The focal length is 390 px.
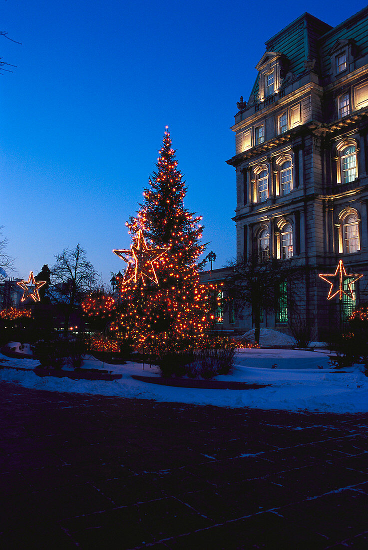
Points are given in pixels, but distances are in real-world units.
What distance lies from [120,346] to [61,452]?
1163 centimetres

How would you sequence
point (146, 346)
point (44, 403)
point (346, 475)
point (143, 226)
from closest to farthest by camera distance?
1. point (346, 475)
2. point (44, 403)
3. point (146, 346)
4. point (143, 226)

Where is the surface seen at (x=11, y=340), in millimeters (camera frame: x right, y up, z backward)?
(-11436, -4313, -25891)

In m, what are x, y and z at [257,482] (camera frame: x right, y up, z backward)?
(0.77, -2.16, -4.08)

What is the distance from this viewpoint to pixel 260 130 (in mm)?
41562

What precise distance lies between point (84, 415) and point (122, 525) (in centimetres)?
446

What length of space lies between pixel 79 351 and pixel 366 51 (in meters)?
36.5

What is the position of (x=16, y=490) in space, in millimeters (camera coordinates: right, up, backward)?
(-1622, -2089, -3793)

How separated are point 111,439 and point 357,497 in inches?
132

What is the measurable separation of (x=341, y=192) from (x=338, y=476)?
34.0 metres

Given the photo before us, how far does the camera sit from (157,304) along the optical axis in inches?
701

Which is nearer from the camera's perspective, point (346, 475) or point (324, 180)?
point (346, 475)

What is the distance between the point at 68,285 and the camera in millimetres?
50406

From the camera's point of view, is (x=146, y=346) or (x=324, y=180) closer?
(x=146, y=346)

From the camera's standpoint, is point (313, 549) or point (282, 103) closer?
point (313, 549)

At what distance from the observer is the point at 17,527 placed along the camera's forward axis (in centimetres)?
308

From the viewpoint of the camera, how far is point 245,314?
127 feet

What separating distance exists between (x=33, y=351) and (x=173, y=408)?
44.3 feet

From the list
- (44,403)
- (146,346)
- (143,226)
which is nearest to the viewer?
(44,403)

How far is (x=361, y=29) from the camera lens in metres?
35.6

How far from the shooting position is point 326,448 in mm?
5379

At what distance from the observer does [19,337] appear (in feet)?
85.5

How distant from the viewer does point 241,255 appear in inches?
1591
